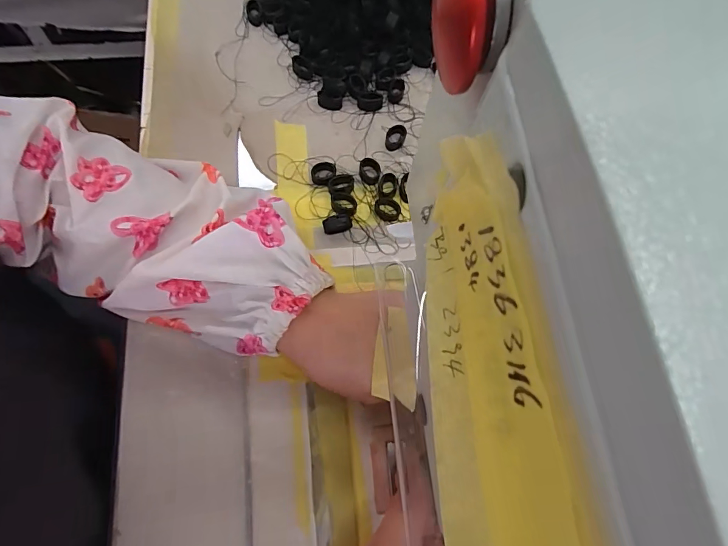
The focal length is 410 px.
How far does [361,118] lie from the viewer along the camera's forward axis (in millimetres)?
348

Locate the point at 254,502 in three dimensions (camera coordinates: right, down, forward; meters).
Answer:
(-0.067, 0.141, 0.258)

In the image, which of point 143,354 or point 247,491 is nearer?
point 247,491

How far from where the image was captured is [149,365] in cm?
28.6

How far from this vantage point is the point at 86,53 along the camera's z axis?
729mm

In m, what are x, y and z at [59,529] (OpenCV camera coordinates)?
(-0.168, 0.141, 0.236)

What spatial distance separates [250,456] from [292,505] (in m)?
0.04

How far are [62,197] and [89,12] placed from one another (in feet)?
1.78

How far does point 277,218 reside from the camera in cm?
25.5

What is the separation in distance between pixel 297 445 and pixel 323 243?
0.14 m

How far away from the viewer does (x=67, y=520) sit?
23.9 centimetres

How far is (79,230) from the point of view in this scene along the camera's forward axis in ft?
0.78

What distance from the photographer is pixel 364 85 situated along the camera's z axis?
0.36 metres

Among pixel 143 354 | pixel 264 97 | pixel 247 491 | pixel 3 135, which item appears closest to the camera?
pixel 3 135

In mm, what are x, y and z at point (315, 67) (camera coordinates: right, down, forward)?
(-42, -178, 361)

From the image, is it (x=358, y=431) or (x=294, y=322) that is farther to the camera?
(x=358, y=431)

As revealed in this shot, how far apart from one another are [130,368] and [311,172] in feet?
0.62

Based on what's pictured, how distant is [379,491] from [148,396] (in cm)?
16.2

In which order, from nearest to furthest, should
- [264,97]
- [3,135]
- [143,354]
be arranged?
1. [3,135]
2. [143,354]
3. [264,97]

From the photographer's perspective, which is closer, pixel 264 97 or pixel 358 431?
pixel 358 431

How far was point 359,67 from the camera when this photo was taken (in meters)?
0.36

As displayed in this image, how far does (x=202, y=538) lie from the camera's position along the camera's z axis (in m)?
0.25

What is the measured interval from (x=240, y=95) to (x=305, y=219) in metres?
0.13
